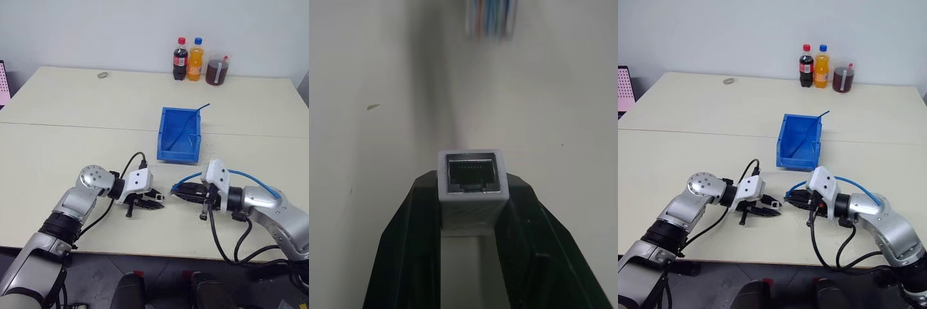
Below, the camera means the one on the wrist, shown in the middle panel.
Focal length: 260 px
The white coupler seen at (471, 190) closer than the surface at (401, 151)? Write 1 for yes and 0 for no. 1
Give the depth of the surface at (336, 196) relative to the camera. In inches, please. 4.1 in
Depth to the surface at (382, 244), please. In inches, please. 2.4 in
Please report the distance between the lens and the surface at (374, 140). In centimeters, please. 11.8 cm
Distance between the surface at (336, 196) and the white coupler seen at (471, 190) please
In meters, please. 0.064 m
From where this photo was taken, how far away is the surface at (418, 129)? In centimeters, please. 12.3 cm
